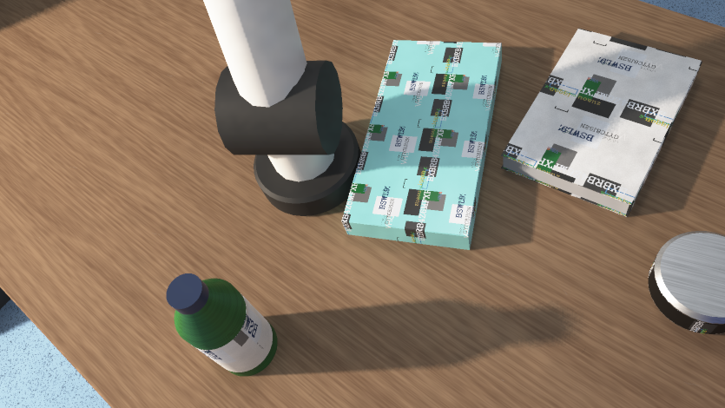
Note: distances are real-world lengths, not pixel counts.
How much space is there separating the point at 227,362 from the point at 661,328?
38.2cm

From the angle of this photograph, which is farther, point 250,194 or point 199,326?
point 250,194

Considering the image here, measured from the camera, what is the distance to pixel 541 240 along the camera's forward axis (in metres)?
0.587

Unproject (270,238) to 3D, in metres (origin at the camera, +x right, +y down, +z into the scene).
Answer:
(-0.100, 0.037, 0.650)

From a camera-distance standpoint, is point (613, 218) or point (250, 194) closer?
point (613, 218)

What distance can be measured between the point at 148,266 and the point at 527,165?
421 millimetres

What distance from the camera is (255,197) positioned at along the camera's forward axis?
0.682 m

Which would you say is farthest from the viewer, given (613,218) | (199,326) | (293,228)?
(293,228)

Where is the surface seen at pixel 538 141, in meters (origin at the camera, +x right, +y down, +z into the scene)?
(0.181, -0.065, 0.617)

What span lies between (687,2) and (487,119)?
1457 mm

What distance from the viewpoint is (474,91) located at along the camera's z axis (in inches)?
25.92

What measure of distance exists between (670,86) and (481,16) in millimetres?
246

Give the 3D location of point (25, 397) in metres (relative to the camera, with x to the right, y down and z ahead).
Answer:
(-0.850, 0.487, 1.517)

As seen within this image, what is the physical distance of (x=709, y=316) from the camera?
48.7 centimetres

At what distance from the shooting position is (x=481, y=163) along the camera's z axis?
2.019 ft

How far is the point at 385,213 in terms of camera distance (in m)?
0.602

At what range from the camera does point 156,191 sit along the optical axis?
71.6 centimetres

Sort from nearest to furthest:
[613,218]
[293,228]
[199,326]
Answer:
[199,326]
[613,218]
[293,228]

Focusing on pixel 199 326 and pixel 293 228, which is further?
pixel 293 228

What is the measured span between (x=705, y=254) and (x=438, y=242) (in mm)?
234

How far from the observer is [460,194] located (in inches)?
23.46

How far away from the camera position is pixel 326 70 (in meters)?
0.563

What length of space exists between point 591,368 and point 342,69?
45.1 cm
